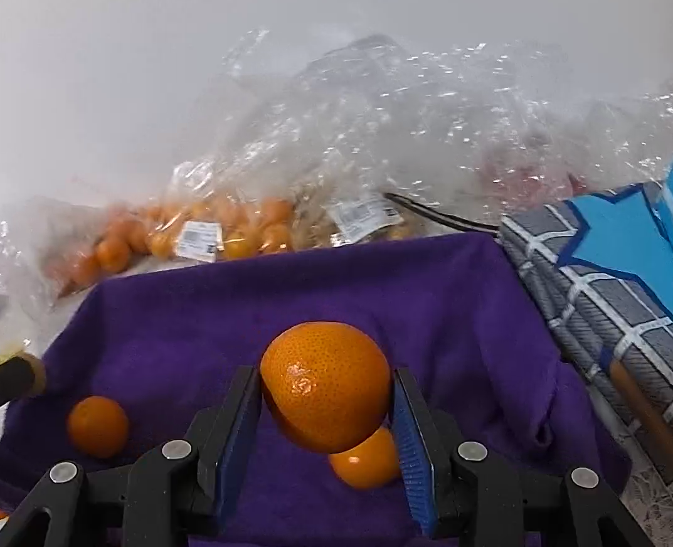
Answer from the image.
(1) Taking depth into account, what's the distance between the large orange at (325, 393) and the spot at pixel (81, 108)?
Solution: roughly 0.495m
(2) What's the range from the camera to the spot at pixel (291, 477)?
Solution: roughly 0.173m
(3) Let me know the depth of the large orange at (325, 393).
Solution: roughly 0.102m
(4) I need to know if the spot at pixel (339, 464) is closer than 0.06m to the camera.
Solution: no
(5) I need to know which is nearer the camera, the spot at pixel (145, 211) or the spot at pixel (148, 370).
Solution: the spot at pixel (148, 370)
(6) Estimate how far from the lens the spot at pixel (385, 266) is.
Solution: roughly 0.271m
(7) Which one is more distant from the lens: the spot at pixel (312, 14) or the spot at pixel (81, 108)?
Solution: the spot at pixel (81, 108)
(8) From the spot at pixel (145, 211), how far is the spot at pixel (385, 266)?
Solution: roughly 0.311m
